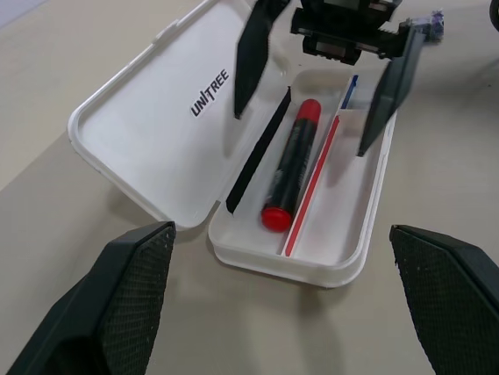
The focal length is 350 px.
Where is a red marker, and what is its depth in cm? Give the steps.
Pixel: (292, 163)
Edge pixels: (279, 162), (306, 169)
Size in pixels = sqrt((306 - 279)**2 + (169 - 162)**2) = 28 px
Actual size ~ 1.8 cm
Depth = focal length * actual size / size in pixels = 350 * 1.8 / 28 = 22.5 cm
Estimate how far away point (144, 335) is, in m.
0.076
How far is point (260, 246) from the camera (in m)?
0.204
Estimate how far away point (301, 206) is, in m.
0.210
